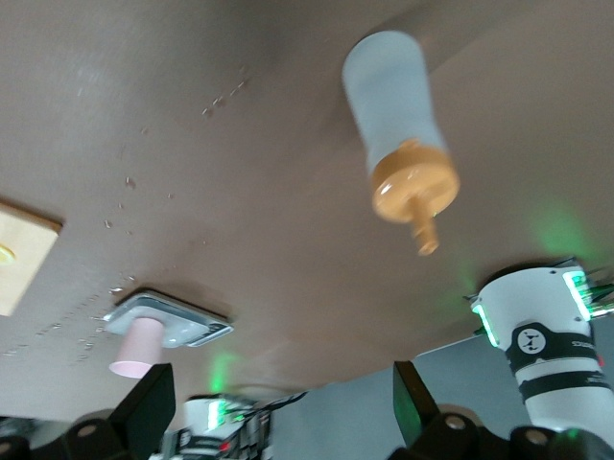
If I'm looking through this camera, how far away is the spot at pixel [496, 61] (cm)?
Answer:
33.0
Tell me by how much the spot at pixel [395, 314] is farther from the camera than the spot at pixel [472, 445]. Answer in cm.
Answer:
65.1
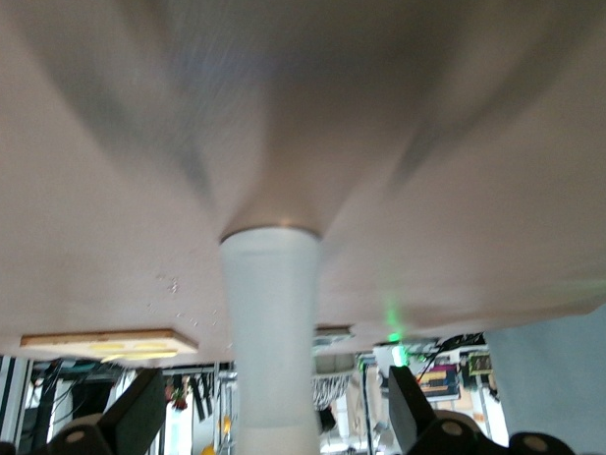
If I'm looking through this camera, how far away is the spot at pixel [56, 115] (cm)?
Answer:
12.7
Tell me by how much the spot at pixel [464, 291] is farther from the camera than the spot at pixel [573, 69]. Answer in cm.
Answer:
37.2
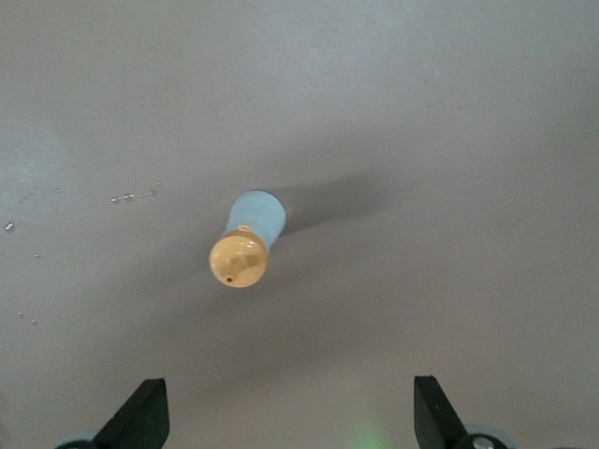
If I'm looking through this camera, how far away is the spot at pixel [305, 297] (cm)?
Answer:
58.1
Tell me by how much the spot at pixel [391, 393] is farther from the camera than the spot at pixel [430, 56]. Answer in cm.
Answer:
13.8
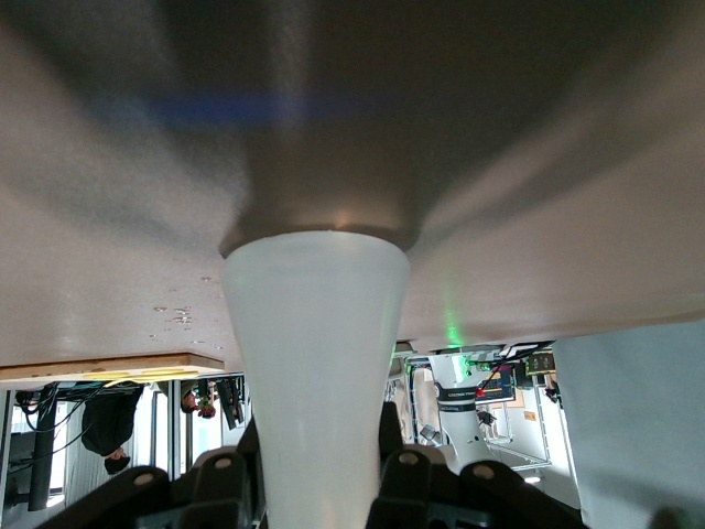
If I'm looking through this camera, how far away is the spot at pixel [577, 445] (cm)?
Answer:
193.1
